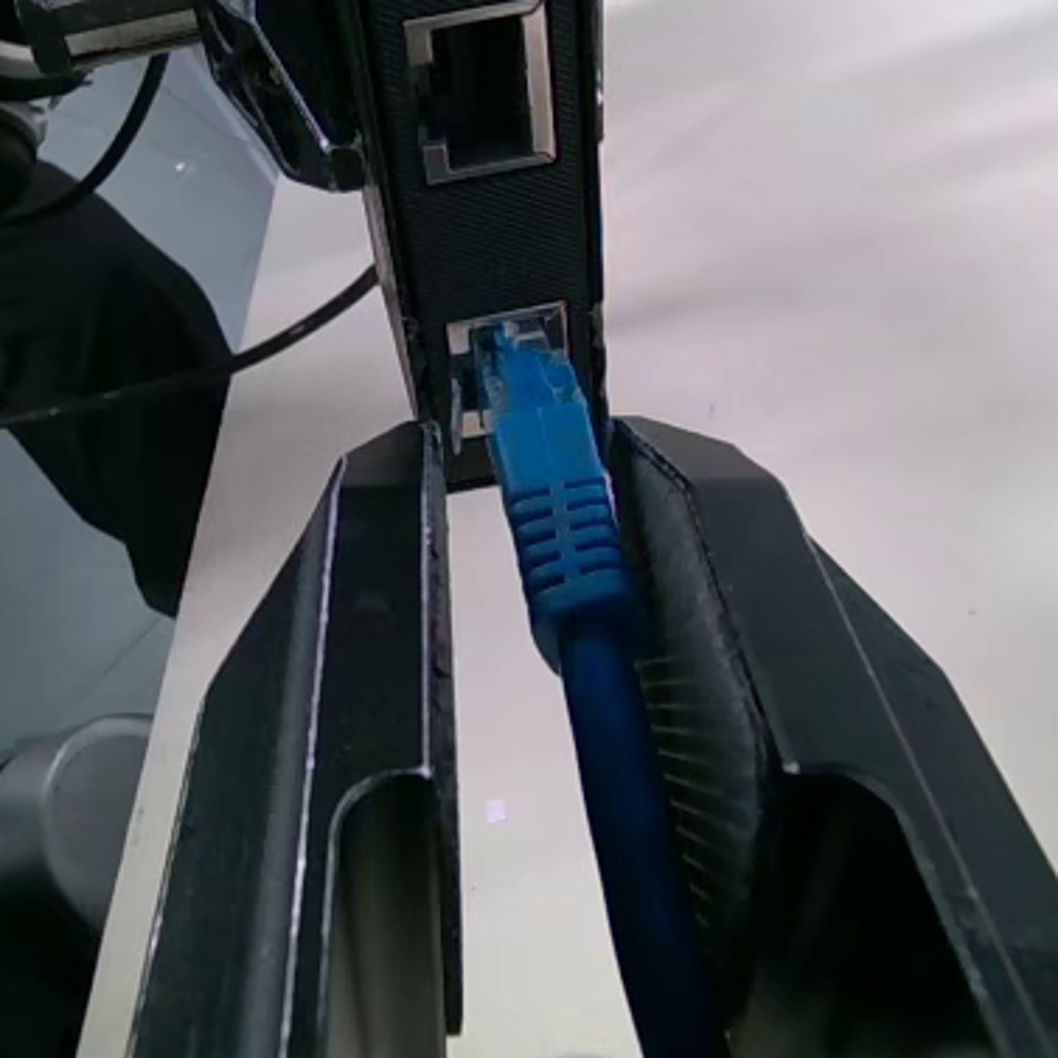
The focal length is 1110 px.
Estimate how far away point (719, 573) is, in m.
0.07
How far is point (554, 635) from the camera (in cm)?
7.6
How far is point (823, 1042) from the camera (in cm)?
6.1
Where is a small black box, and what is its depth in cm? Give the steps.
Pixel: (470, 99)
Edge pixels: (368, 152), (595, 111)
Apparent size = sqrt((595 - 368)^2 + (152 - 111)^2) = 231 px
Real size ≈ 2.1 cm
Depth = focal length * real size / apparent size = 1110 * 2.1 / 231 = 10.1 cm
